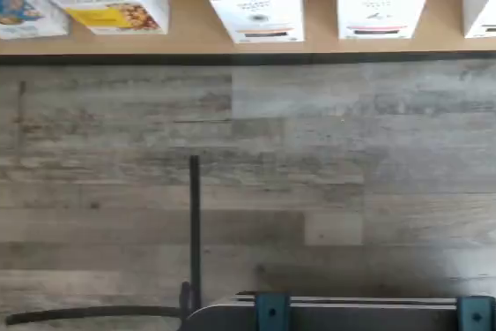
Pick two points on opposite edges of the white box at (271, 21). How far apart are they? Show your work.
Real span ~ 12.3 cm
Endpoints: (222, 21), (302, 21)
Span in pixels = 302 - 222 = 80 px
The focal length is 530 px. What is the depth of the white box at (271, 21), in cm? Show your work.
Depth = focal length * real span / span in pixels = 530 * 12.3 / 80 = 81.5 cm
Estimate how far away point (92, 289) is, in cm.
102.6
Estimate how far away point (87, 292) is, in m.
1.027
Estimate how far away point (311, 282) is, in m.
0.973
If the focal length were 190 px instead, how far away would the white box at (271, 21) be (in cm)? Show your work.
Depth = focal length * real span / span in pixels = 190 * 12.3 / 80 = 29.2 cm
